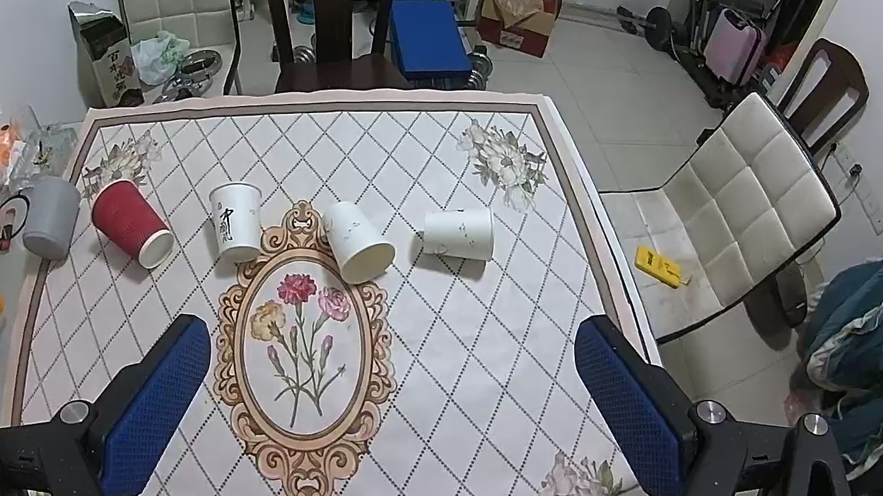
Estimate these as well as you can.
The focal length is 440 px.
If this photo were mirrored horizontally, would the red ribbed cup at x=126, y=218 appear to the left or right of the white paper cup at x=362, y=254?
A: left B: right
B
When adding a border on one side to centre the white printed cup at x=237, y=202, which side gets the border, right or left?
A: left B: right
A
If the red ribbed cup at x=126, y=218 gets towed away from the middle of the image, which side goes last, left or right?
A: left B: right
B
